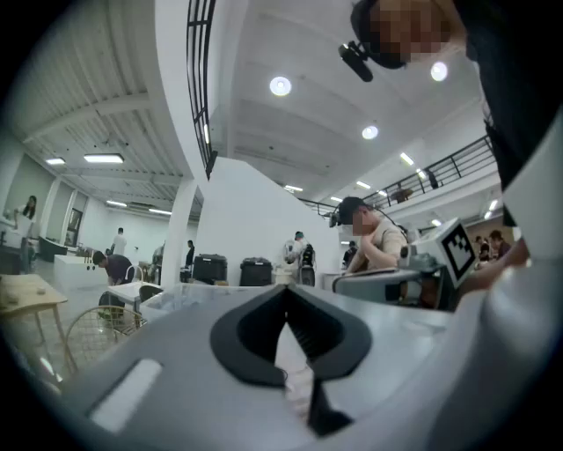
farther from viewpoint the spot at (331,276) vs the spot at (304,129): spot at (304,129)
spatial distance the spot at (297,142) to the spot at (167,194) (m): 5.5
the spot at (331,276) distance from the spot at (304,129) (m): 5.6
